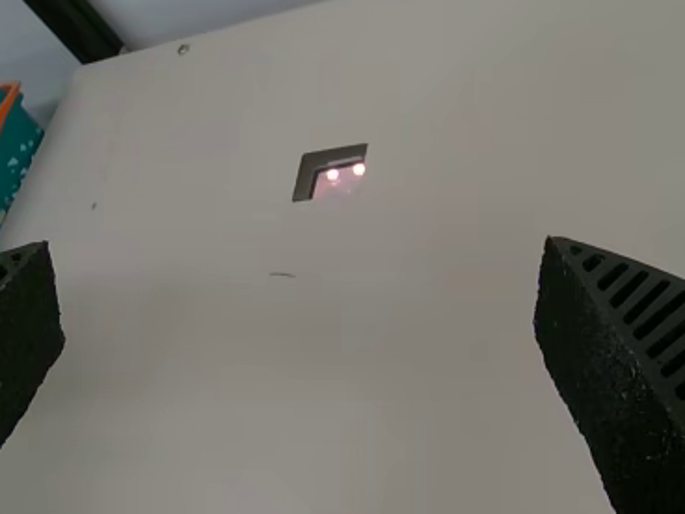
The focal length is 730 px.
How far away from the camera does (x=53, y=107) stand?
91.0cm

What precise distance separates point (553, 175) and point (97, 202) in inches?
17.43

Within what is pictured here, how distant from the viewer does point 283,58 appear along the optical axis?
714mm

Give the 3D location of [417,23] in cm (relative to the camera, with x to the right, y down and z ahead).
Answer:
(6.7, -20.9, 65.7)

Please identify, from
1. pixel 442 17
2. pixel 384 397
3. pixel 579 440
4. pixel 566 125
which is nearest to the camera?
pixel 579 440

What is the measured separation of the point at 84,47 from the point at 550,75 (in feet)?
1.845

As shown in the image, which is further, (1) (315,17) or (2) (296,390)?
(1) (315,17)

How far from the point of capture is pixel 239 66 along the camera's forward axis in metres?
0.740

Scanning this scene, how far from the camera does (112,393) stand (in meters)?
0.579

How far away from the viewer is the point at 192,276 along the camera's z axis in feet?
2.005

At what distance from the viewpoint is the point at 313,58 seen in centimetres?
69.5

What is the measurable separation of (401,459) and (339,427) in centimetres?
5.0

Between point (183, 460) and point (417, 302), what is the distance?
0.658 feet

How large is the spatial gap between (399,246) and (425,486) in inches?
6.97

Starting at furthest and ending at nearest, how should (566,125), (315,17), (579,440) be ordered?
(315,17)
(566,125)
(579,440)

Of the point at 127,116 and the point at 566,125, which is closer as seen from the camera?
the point at 566,125

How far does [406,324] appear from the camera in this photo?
49.9 centimetres

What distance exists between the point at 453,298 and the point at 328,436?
4.87 inches

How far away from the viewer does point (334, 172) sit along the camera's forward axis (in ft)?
1.981

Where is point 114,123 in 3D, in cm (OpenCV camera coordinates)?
(-24.3, -14.2, 78.1)

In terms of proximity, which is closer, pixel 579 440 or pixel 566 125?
pixel 579 440

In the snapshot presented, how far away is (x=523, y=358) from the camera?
1.476ft

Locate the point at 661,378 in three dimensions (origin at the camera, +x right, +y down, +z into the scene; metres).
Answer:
(0.037, 0.014, 0.084)
